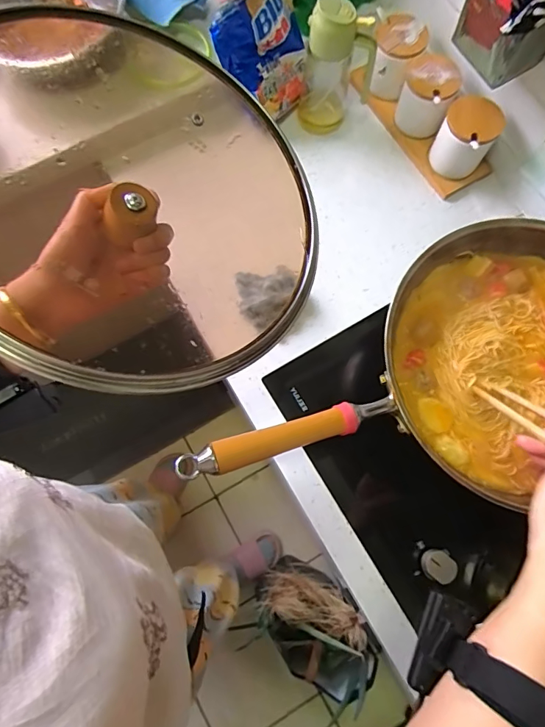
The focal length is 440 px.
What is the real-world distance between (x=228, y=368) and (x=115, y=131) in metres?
0.537

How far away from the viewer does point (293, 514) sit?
53.24 inches

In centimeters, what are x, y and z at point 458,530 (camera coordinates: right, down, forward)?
(33.1, 29.8, 77.5)

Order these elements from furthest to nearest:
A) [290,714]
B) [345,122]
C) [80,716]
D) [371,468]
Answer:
[290,714] → [371,468] → [345,122] → [80,716]

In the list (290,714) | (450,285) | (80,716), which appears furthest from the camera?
(290,714)

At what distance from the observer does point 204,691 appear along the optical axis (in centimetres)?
126.6

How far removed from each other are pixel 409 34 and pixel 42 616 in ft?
2.785

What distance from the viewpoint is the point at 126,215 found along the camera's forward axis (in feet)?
1.211

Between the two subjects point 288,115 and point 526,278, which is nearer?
point 526,278

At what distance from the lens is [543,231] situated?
1.695ft

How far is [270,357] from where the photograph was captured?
63.1 centimetres

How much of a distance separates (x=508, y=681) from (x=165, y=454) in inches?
47.49

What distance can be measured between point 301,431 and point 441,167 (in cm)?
51.9

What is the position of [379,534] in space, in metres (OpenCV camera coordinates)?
(0.204, 0.326, 0.828)

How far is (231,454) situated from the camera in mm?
412

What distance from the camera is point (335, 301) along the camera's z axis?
66.6 cm

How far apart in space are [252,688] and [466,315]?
4.251 feet

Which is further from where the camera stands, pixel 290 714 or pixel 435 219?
pixel 290 714

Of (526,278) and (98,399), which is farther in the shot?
(98,399)

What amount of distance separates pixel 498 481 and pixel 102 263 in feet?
1.543

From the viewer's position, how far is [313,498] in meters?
0.590

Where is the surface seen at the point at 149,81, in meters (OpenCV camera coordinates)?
(-0.187, -0.429, 0.667)

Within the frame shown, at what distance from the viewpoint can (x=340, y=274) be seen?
26.81 inches
